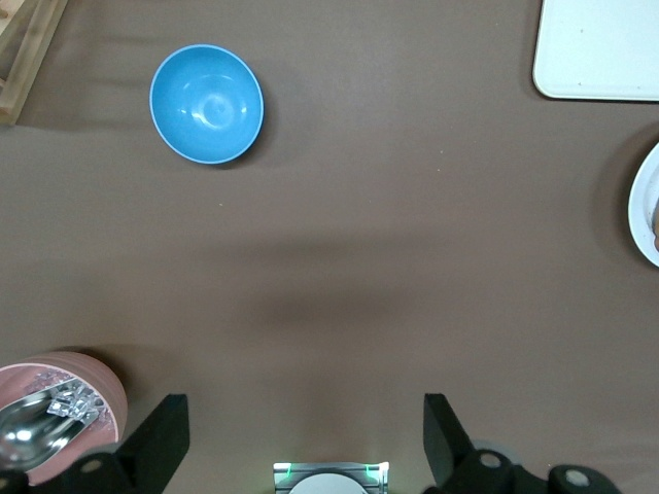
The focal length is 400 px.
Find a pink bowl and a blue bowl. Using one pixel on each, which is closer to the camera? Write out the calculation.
Pink bowl: at (22, 380), depth ≈ 56.8 cm
Blue bowl: at (204, 98), depth ≈ 50.2 cm
Comparison: 50.2 < 56.8
Answer: blue bowl
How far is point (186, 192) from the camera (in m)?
0.545
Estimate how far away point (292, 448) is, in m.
0.652
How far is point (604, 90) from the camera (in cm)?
51.6
